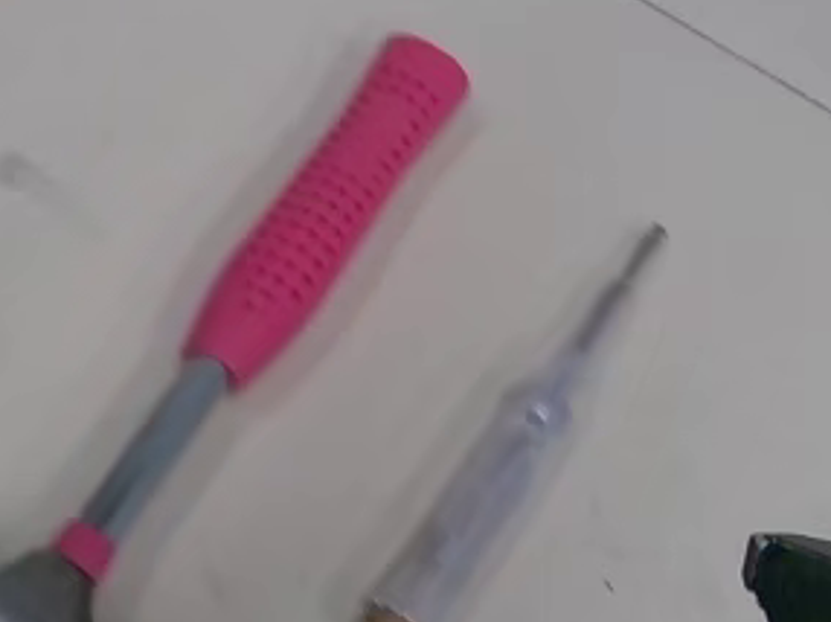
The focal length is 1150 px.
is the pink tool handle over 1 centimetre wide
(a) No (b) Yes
b

